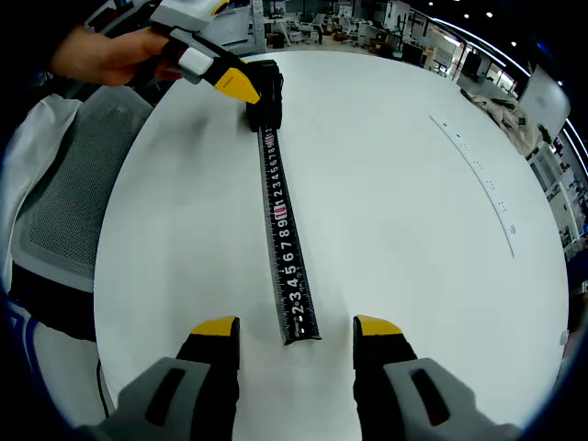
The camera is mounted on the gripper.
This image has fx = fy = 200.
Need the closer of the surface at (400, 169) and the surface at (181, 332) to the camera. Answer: The surface at (181, 332) is closest.
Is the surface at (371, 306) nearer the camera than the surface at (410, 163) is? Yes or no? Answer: Yes.
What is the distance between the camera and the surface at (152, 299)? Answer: The depth is 13.7 cm.
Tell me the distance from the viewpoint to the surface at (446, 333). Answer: Its depth is about 12.1 cm.
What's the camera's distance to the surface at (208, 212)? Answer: The depth is 17.6 cm.
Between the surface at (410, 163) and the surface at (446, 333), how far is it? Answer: It comes to 19.8 cm.
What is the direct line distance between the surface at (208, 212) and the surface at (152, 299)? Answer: It's about 10.4 cm.
